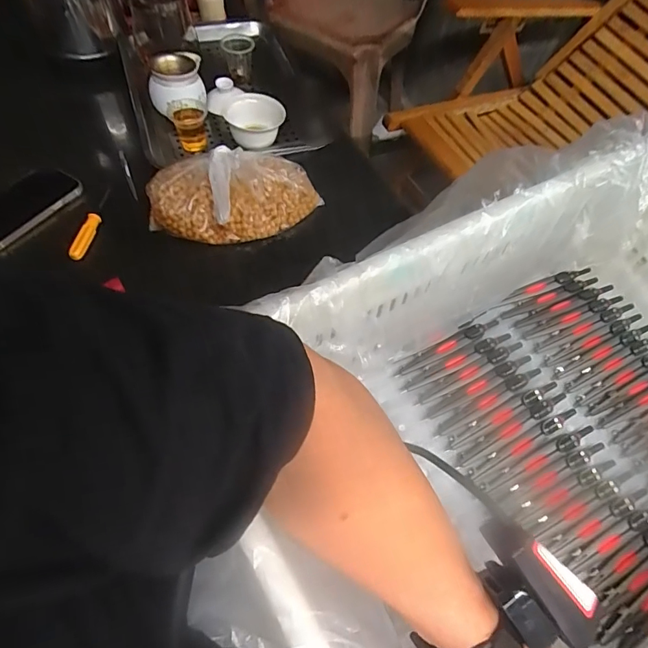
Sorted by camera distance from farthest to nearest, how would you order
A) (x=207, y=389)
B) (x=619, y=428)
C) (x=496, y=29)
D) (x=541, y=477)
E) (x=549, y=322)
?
(x=496, y=29)
(x=549, y=322)
(x=619, y=428)
(x=541, y=477)
(x=207, y=389)

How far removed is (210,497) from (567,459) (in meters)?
0.348

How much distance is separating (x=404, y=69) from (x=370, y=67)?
42.9 centimetres

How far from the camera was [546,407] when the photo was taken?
15.92 inches

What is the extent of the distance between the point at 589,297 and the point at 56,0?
90.1 cm

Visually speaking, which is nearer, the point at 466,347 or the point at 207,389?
the point at 207,389

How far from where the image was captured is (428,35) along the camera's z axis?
52.77 inches

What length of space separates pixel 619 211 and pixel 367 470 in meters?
0.375

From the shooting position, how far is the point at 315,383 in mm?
186

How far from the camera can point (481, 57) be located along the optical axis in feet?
3.472

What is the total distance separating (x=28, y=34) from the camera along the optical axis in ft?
2.550

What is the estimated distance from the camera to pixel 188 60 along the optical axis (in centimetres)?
63.6

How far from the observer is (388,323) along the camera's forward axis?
37.4cm

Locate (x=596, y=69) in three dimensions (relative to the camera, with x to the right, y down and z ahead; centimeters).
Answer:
(69.5, -64.5, 114.0)

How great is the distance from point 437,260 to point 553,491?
0.223m

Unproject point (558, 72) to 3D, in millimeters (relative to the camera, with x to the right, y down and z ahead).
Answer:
(610, -651, 1165)

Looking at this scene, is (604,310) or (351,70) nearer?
(604,310)

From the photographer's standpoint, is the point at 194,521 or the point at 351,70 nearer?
the point at 194,521

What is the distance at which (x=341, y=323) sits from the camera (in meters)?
0.318

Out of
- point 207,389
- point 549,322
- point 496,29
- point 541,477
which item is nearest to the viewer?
point 207,389

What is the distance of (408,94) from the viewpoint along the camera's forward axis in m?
1.561

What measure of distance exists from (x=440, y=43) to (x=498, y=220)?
4.206 feet

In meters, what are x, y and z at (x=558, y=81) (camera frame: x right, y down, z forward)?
(0.611, -0.625, 1.162)
